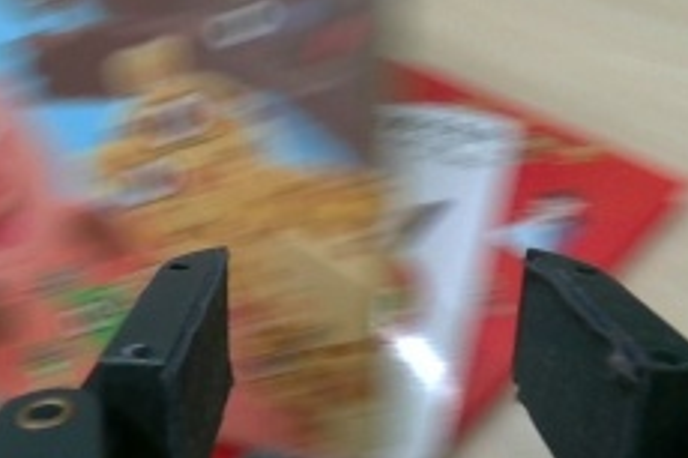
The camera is 15.1 centimetres above the table.
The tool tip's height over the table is 6.4 centimetres.
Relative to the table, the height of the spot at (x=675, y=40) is 0.0 centimetres.
